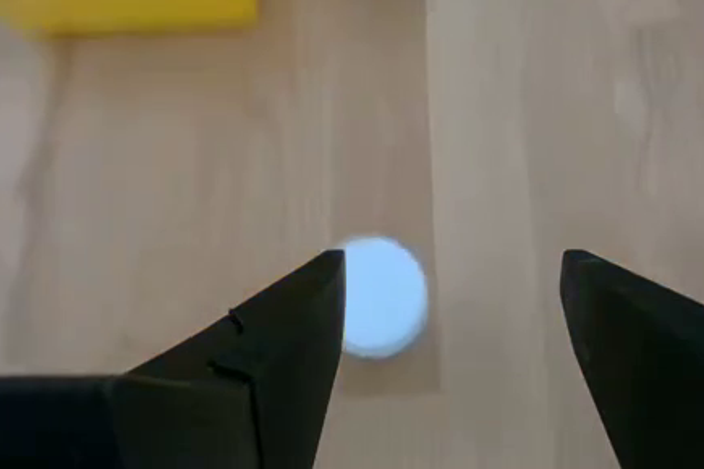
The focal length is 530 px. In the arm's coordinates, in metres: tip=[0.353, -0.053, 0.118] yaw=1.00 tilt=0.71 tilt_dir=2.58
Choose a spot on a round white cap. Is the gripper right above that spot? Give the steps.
Round white cap: pixel (385, 282)
Where the gripper would land: (427, 323)
Offset right in the picture ≈ -0.017 m
Offset up in the picture ≈ 0.007 m
Picture right, in the arm's axes = (cos(yaw), sin(yaw)) = (cos(1.00), sin(1.00)) = (0.540, 0.841)
Picture up, in the arm's axes = (-sin(yaw), cos(yaw)) = (-0.841, 0.540)
Move = offset right · picture right + offset up · picture up = -0.017 · (0.540, 0.841) + 0.007 · (-0.841, 0.540) = (-0.015, -0.011) m
New position = tip + move = (0.353, -0.053) + (-0.015, -0.011) = (0.338, -0.064) m
Distance to move = √((-0.015)² + (-0.011)²) = 0.019 m
Lined up (within 0.02 m)? 0.019 < 0.02, so yes
